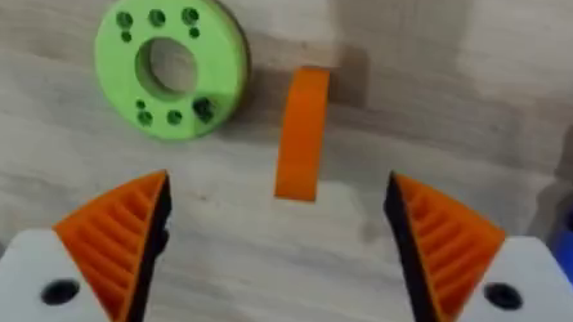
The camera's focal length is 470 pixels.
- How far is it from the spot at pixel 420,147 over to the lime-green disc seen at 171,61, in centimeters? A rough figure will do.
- Roughly 16 centimeters.
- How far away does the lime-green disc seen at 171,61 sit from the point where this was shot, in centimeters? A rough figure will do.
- Roughly 29 centimeters.
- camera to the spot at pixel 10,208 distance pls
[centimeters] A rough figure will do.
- Roughly 35 centimeters.
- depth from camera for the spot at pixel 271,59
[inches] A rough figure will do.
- Roughly 11 inches.
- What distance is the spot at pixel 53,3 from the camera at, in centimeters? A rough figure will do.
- Roughly 28 centimeters.
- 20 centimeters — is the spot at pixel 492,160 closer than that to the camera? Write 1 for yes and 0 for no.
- 0
